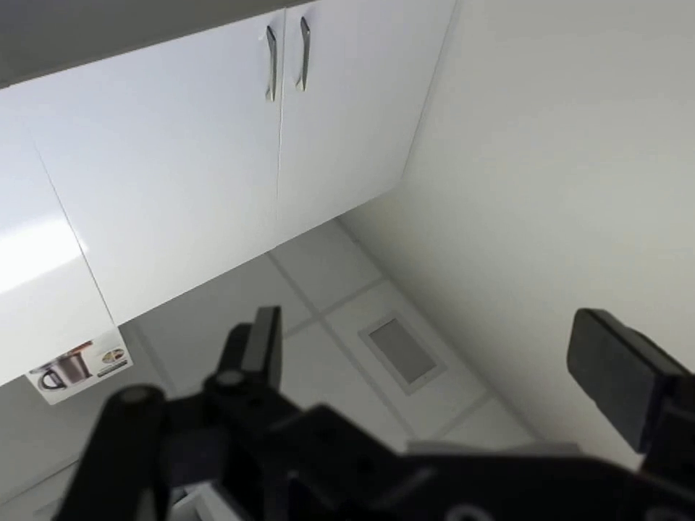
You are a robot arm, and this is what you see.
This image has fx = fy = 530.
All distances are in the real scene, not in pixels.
Prompt: How much distance lies between point (287, 58) and point (193, 472), point to point? Roughly is fine. Reply in plain English.
Response: The 3D distance between point (287, 58) and point (193, 472) comes to 44 inches.

Prompt: So how far away from us is point (556, 491) in this picture? Roughly is fine. Reply in plain English.
Response: Point (556, 491) lies at roughly 3 inches from the camera.

Prompt: Between point (557, 228) and point (172, 465), which is at greater depth? Reply in plain English.
Response: Given point (557, 228) and point (172, 465), the farther one from the lens is point (557, 228).

